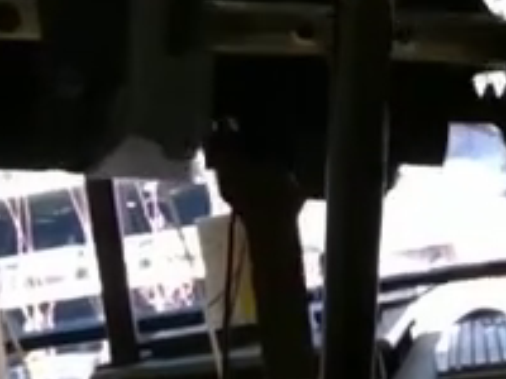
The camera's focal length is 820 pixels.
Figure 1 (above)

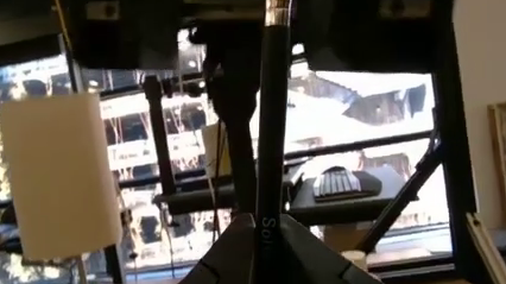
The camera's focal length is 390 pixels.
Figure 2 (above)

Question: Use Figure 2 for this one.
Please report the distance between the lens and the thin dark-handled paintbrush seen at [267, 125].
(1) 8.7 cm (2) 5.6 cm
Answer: 1

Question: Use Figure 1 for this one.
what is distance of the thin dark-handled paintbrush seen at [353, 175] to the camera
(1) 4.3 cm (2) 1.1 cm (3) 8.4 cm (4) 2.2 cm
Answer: 3

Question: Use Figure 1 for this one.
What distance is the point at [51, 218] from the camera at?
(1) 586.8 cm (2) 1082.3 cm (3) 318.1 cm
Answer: 3

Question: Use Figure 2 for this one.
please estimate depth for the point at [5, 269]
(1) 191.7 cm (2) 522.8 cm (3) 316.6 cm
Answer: 3

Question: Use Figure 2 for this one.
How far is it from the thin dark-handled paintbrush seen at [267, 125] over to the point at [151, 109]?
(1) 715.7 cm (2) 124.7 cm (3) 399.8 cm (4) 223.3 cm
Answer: 2

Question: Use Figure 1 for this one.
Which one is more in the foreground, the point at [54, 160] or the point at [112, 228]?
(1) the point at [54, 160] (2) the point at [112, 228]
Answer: 1

